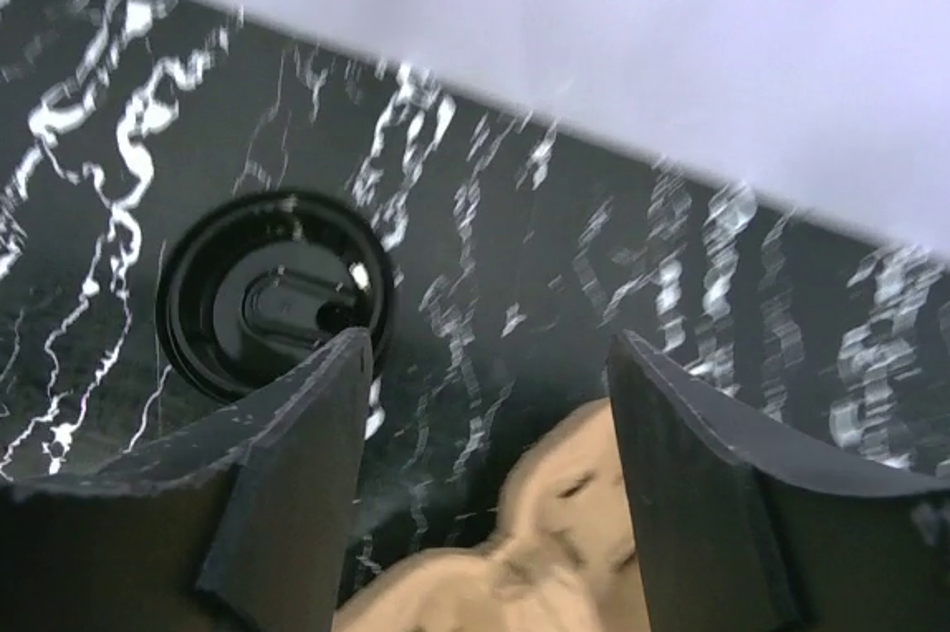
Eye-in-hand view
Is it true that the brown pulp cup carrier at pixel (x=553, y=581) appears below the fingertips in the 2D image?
Yes
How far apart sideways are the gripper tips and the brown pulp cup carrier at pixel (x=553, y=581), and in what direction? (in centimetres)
Right 2.5 centimetres
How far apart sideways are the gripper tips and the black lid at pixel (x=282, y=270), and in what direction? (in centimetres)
Left 8.6 centimetres
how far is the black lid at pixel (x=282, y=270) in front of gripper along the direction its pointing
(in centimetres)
8.8 centimetres
